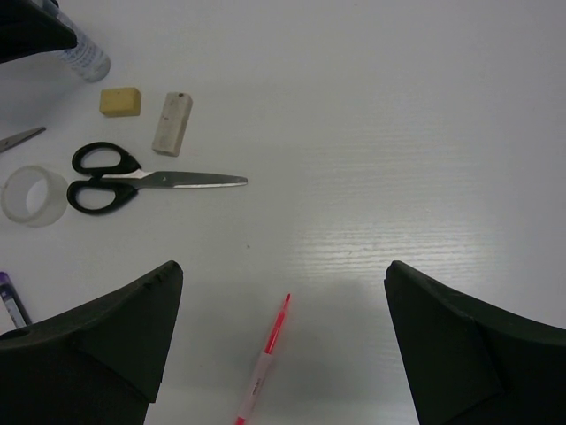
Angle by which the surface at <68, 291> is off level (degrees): 0
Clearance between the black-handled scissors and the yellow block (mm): 27
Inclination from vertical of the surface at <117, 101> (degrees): 87
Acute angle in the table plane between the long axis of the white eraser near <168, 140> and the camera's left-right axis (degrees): 77
